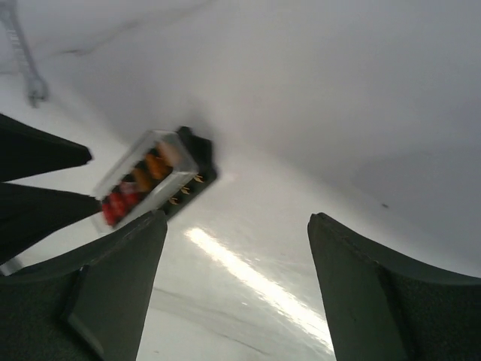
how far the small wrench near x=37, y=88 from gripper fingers approx. 329 mm
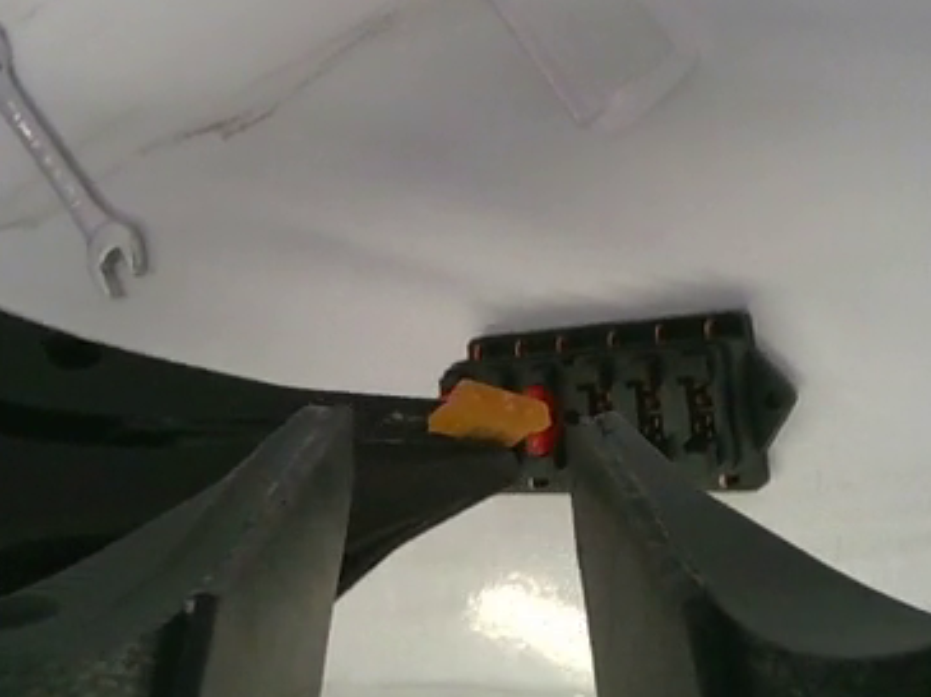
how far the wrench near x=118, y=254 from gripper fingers approx. 337 mm
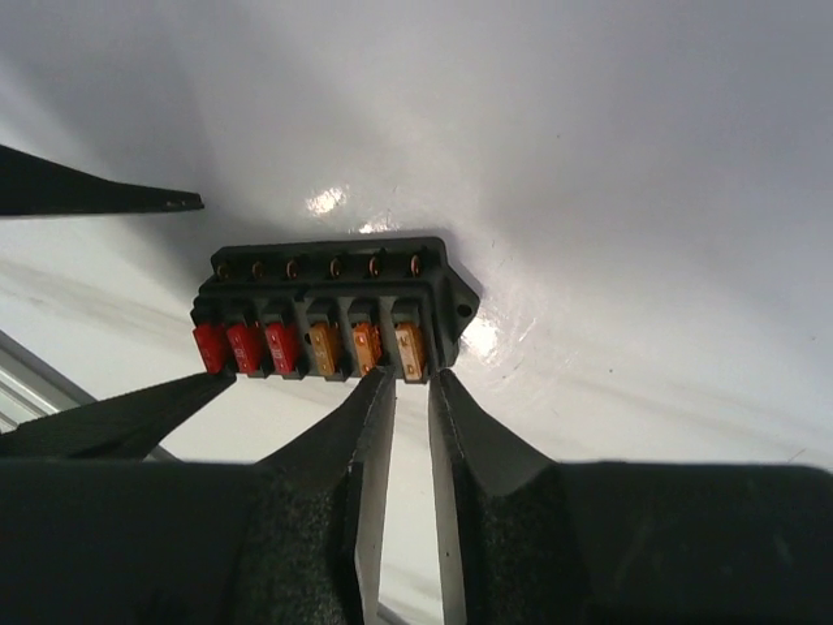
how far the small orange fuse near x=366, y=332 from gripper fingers approx. 27 mm
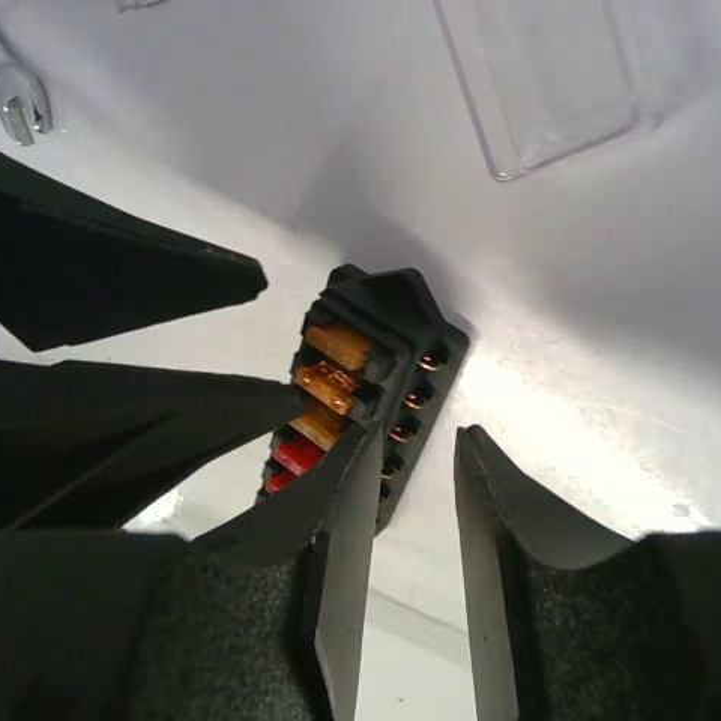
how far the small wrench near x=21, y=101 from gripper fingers approx. 245 mm
